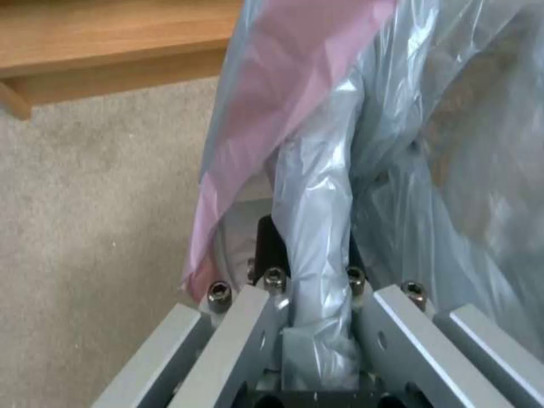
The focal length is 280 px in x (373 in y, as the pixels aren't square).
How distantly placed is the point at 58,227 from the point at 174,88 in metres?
0.209

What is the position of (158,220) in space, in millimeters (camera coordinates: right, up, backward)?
(-149, -18, -362)

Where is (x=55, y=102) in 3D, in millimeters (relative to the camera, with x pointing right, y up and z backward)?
(-303, 105, -386)

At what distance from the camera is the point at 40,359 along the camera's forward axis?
11.79 inches

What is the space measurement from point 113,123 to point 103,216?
0.106 m

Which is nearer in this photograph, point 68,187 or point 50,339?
point 50,339

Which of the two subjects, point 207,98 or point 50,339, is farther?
point 207,98

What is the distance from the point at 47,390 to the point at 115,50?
0.303 m

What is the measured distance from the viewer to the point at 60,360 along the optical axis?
0.991 ft

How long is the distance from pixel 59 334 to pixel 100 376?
0.059 metres

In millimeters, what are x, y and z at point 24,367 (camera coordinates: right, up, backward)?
(-266, -133, -295)

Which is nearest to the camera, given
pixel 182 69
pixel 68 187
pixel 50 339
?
pixel 50 339

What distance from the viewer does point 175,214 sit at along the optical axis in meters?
0.367

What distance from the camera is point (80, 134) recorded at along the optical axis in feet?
1.249

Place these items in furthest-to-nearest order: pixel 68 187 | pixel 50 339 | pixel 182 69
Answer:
1. pixel 182 69
2. pixel 68 187
3. pixel 50 339

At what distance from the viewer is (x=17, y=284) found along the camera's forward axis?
31.9cm

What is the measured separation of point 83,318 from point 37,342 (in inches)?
1.85

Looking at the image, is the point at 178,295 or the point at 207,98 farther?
the point at 207,98

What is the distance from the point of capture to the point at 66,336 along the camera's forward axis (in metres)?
0.309

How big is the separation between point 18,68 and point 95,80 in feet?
0.255

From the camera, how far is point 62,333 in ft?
1.016

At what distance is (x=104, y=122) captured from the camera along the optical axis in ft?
1.284

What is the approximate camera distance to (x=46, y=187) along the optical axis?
354 mm
